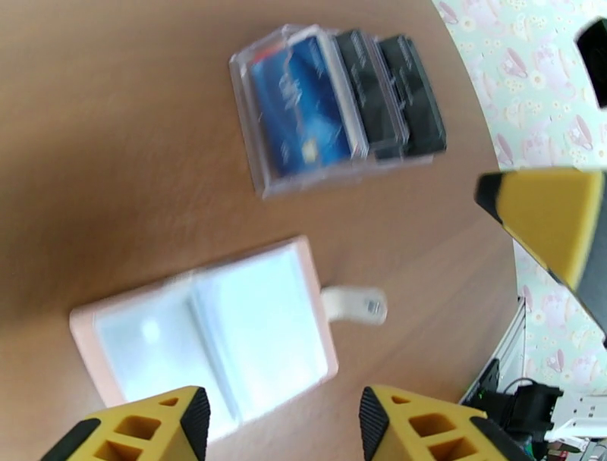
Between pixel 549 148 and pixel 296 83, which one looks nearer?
pixel 296 83

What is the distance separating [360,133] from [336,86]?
0.033 metres

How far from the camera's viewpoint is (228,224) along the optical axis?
7.46 inches

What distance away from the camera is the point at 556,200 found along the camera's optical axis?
0.068 m

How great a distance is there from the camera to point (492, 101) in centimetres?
49.1

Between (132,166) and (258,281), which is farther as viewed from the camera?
(258,281)

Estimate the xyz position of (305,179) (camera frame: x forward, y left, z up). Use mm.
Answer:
(193, -10, 36)

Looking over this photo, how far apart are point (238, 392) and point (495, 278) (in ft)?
1.344

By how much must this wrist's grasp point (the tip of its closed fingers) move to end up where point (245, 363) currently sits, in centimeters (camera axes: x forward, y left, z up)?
(9.5, 3.0, -2.9)

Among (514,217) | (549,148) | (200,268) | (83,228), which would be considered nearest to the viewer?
(514,217)

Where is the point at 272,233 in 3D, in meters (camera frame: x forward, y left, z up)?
(0.205, 0.011, 0.003)

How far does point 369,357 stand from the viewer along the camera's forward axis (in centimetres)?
24.5

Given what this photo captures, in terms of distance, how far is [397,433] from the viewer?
6.1 centimetres

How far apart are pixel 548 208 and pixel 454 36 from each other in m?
0.655

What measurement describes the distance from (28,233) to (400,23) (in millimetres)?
454

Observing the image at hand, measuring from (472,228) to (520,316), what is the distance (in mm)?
318

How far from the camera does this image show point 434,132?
7.70 inches

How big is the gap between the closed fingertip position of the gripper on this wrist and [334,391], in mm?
153

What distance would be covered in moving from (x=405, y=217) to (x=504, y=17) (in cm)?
54.5

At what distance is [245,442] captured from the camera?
181 millimetres

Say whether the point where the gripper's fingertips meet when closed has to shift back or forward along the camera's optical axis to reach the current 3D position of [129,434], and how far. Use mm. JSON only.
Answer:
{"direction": "back", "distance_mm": 30}

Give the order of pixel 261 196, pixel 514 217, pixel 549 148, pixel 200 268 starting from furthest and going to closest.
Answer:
1. pixel 549 148
2. pixel 261 196
3. pixel 200 268
4. pixel 514 217

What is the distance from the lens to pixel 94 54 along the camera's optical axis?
0.144 m

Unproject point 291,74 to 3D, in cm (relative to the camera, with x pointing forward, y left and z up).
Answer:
(18.4, -0.1, 10.4)

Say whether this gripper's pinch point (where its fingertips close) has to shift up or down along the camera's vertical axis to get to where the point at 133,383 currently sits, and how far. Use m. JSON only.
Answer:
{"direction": "down", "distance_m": 0.032}

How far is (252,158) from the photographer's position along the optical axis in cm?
20.0

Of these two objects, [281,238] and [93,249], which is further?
[281,238]
